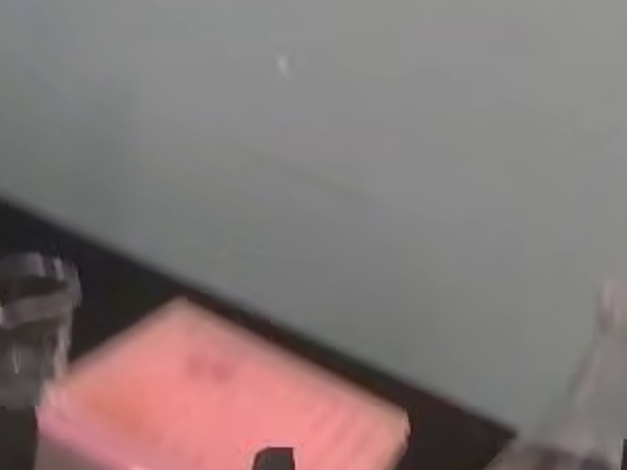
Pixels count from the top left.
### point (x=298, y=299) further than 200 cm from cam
No

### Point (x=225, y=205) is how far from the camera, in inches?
~30.9 in

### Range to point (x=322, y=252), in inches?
~29.8 in

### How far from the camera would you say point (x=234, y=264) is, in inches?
~31.7 in

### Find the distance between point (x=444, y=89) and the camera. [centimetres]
~65.3 cm

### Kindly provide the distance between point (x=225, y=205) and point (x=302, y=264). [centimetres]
~9.2 cm

